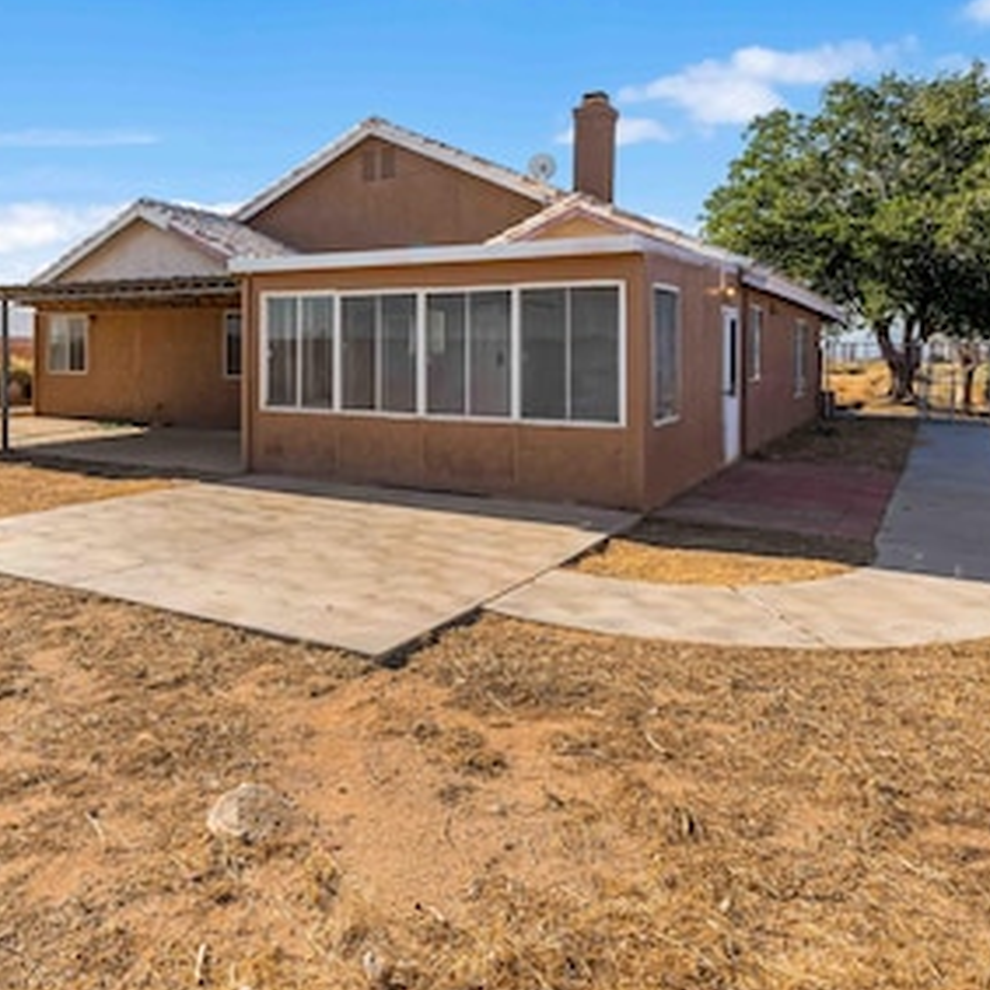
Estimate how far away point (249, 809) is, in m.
3.439
